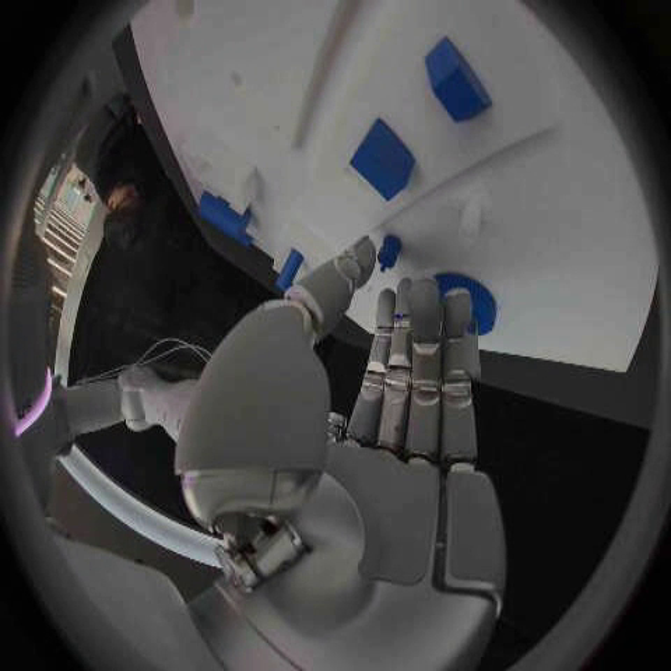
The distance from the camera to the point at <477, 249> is 3.3 in.
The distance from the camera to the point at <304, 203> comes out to 5.2 in.
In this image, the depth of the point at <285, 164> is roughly 4.2 in.
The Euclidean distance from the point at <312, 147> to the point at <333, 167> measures 0.6 in.
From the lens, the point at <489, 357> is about 6.9 in away.
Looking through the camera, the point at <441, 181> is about 2.5 in away.
